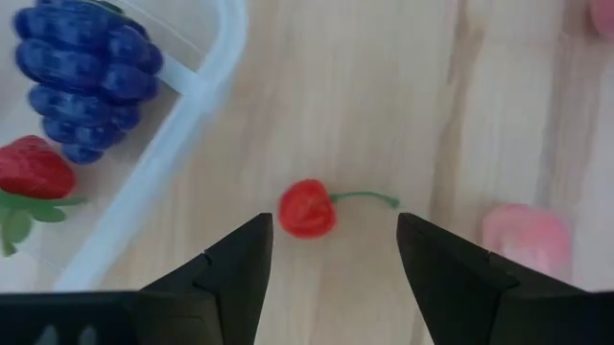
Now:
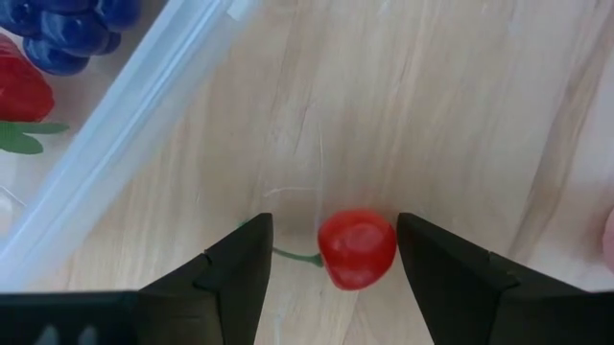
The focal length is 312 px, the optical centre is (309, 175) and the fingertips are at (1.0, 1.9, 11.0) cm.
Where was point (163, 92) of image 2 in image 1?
[169, 167]
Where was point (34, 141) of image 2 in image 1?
[60, 212]
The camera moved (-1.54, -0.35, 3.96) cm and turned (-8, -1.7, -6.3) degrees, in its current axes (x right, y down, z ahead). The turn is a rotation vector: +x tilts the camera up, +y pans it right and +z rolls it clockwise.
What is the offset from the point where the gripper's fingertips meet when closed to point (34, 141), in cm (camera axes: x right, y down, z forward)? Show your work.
Same point in image 1: (60, 212)
Lens distortion: small
With the camera's turn undone = (60, 212) rotated by (8, 1.7, 6.3) degrees = (75, 142)
Shift in x = 75 − 34 = 41 px
Pixels from centre = 75 − 309 = -234 px
Depth = (focal length × move right − pixels from centre × move ahead) ÷ shift = (312 × (-1.54) − (-234) × 3.96) ÷ 41 = (-480.48 − (-926.64)) ÷ 41 = 446.16 ÷ 41 = 10.9 cm
Right of the camera ≈ -9.8 cm
Down from the camera ≈ -1.2 cm
From the fingertips = (right, down, depth) − fingertips = (-9.8, -1.2, 10.9) − (1.0, 1.9, 11.0) = (-10.8, -3.1, -0.1) cm
Between the fingers? no
